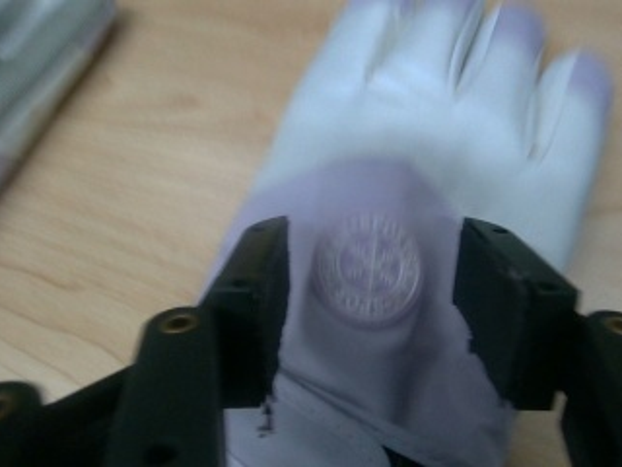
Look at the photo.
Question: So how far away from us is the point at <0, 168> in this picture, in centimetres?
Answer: 18.7 centimetres

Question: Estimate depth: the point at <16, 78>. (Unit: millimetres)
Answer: 193 millimetres

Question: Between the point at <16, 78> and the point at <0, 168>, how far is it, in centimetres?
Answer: 4.1 centimetres

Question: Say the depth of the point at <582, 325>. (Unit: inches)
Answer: 2.6 inches

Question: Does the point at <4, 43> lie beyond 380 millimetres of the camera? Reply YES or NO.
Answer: NO

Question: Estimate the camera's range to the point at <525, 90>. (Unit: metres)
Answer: 0.159 metres

